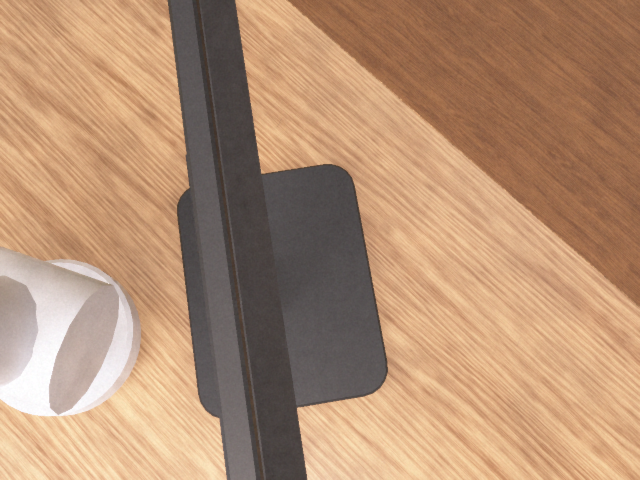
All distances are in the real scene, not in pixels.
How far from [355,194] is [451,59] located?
2.929 ft

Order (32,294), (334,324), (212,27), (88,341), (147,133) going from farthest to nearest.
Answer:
1. (147,133)
2. (334,324)
3. (88,341)
4. (32,294)
5. (212,27)

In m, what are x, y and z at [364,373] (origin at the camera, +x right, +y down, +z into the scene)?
(0.039, 0.118, 0.611)

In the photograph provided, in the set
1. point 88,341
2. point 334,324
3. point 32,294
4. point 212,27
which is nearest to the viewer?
point 212,27

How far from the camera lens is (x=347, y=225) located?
2.115 ft

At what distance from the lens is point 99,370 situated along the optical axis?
0.57 meters

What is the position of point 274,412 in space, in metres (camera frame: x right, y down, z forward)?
(-0.016, 0.060, 0.239)

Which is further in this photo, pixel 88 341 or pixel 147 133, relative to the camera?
pixel 147 133

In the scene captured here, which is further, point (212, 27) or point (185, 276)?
point (185, 276)

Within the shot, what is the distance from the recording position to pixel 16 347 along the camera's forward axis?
0.45 m

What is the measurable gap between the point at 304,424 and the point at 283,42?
37.6 centimetres

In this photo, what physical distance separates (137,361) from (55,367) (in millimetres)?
148

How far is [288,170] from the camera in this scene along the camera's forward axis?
659 millimetres

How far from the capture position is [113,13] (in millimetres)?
712

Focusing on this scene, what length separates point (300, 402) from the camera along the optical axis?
0.60 m

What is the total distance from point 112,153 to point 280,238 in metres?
0.19

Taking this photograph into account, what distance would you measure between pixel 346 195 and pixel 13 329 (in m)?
0.32

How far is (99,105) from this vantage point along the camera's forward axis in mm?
686

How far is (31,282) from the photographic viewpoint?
1.628 feet

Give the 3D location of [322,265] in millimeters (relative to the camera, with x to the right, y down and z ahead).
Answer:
(2, 23, 635)

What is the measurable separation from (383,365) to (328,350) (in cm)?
5.0

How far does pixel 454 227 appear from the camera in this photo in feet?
2.15
